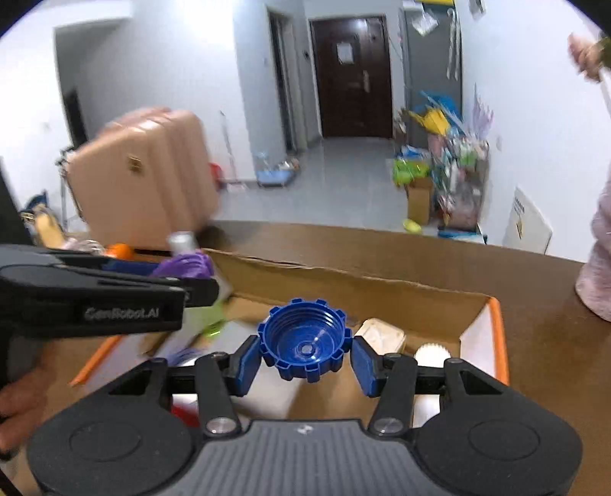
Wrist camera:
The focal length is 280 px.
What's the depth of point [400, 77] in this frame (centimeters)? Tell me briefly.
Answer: Point [400, 77] sits 315 cm from the camera.
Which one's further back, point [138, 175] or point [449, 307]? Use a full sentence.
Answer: In terms of distance to the camera, between point [138, 175] and point [449, 307] the larger belongs to point [138, 175].
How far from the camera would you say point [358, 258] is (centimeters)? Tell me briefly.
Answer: Measured from the camera, point [358, 258] is 39 cm away.
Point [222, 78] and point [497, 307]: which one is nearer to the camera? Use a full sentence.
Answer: Of point [222, 78] and point [497, 307], nearest the camera position is point [497, 307].
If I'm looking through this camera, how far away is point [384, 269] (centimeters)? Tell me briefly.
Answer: The depth of point [384, 269] is 37 cm.
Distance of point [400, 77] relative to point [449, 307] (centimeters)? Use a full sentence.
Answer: The real-world distance between point [449, 307] and point [400, 77] is approximately 424 cm.
